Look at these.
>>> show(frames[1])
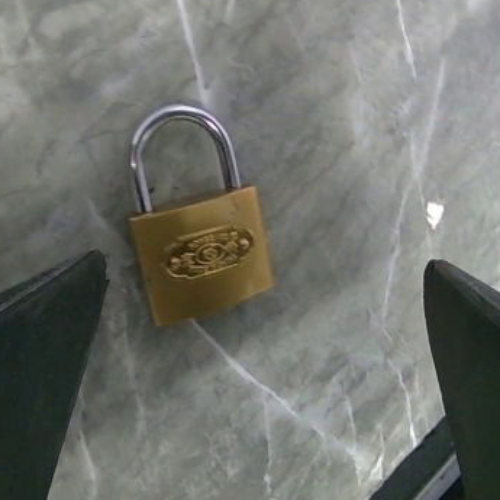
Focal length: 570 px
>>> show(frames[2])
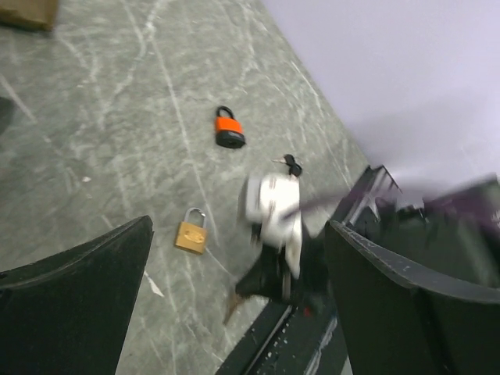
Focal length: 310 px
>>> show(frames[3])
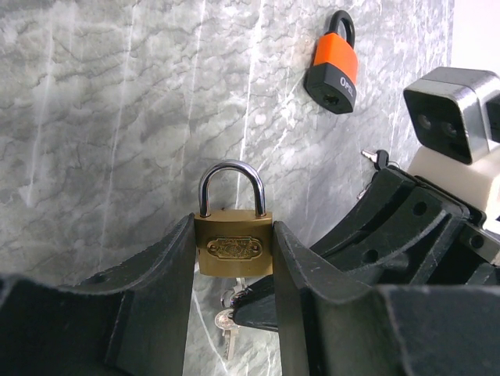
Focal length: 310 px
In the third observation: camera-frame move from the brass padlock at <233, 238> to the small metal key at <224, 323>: 7 millimeters to the left, 53 millimeters down and 31 millimeters forward
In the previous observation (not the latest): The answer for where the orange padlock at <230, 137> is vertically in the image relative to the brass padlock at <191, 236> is up.
